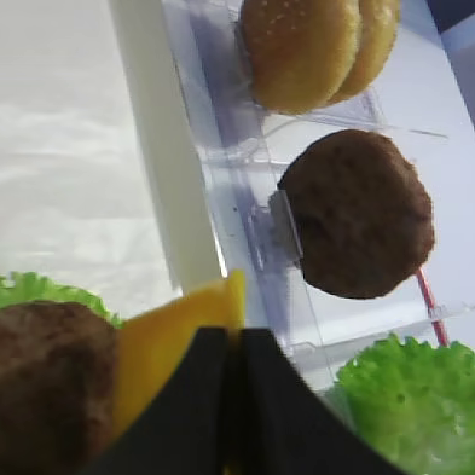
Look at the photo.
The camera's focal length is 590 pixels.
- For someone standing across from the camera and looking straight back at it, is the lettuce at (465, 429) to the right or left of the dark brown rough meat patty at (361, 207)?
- left
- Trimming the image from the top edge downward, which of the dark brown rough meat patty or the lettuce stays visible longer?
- the lettuce
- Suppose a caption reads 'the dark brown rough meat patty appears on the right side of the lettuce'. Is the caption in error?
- yes
